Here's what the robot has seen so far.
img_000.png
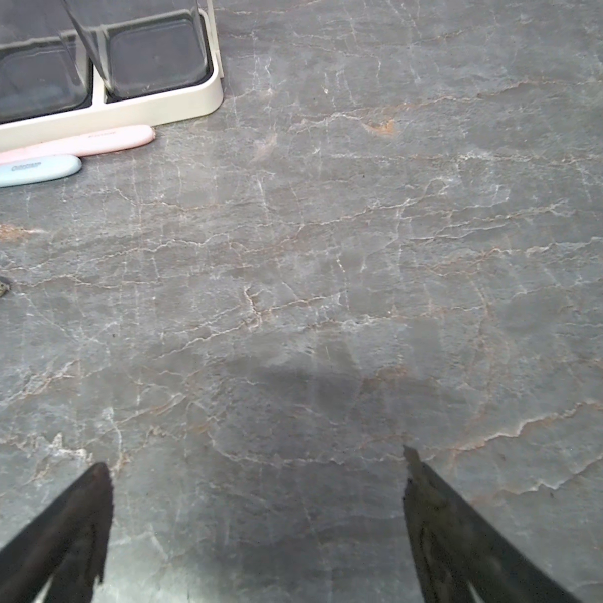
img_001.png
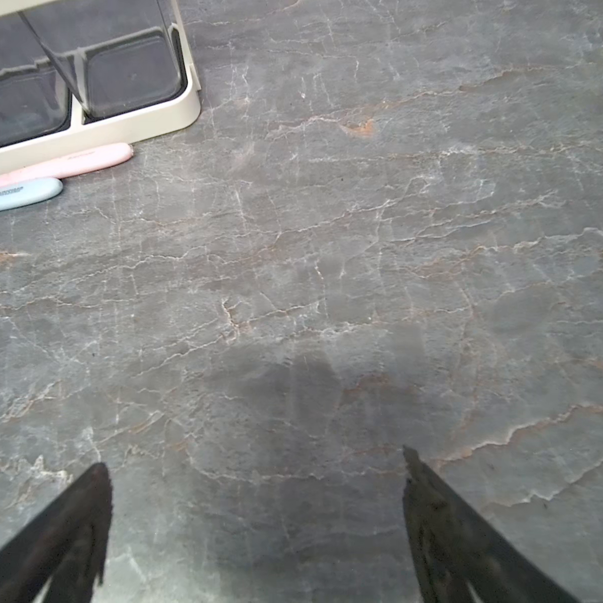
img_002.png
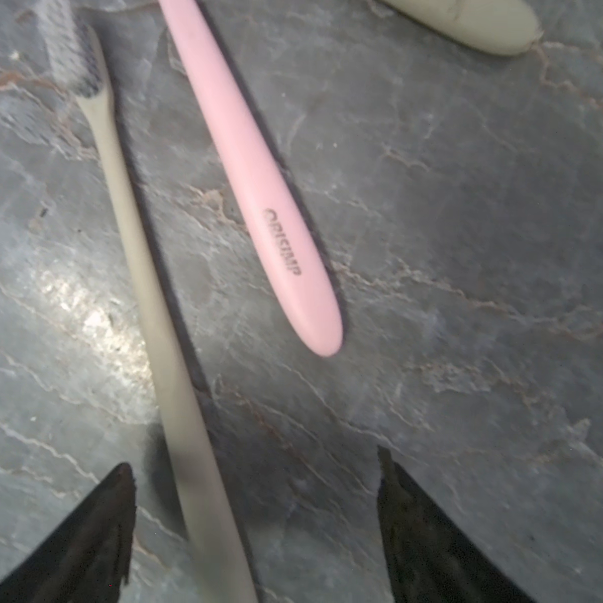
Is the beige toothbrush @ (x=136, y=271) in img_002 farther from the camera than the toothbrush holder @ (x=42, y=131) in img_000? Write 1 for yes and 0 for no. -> 0
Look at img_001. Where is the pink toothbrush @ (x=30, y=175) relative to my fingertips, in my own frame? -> 14.9 cm to the left; 5.4 cm up; 16.6 cm forward
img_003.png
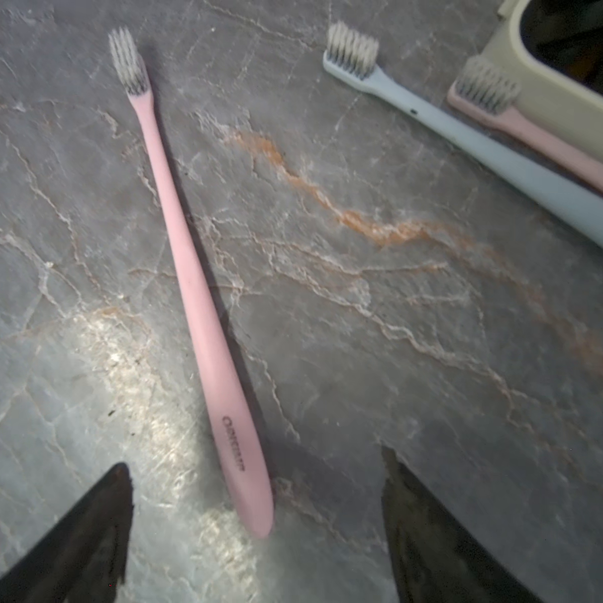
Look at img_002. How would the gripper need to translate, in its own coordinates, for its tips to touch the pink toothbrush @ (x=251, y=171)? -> 0.2 cm to the left; 7.4 cm up; 3.3 cm forward
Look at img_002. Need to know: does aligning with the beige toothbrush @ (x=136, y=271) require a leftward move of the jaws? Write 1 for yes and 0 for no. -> 1
